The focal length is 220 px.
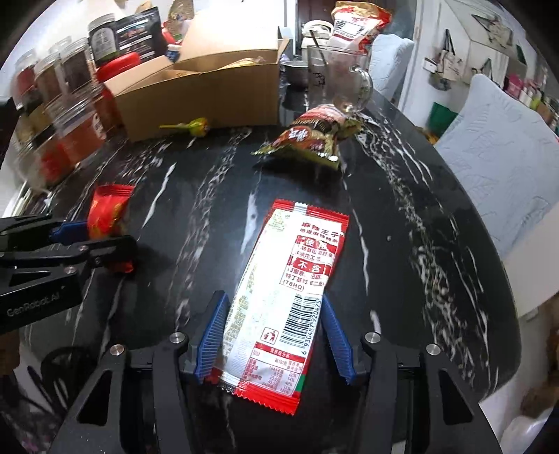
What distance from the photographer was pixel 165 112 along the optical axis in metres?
0.227

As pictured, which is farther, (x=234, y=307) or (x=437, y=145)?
(x=437, y=145)

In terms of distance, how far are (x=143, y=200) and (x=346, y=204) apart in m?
0.192

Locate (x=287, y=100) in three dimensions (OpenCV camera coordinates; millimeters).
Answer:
(22, -246, 325)

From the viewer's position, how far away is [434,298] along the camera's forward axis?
0.402 feet

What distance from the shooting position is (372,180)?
19.4cm

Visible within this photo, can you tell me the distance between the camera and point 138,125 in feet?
0.782

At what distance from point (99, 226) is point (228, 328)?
0.113 m

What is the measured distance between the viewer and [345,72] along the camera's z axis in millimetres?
206

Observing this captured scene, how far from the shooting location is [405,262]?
0.462 feet

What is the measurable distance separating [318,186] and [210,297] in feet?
0.426

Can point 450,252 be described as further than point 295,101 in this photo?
No

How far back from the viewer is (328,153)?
16.2 cm

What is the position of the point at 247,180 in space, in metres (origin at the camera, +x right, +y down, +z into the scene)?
(-0.025, -0.054, 0.193)

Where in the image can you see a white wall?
(465,42)

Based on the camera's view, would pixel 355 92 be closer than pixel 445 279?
No

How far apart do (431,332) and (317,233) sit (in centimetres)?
11.1

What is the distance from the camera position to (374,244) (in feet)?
0.496
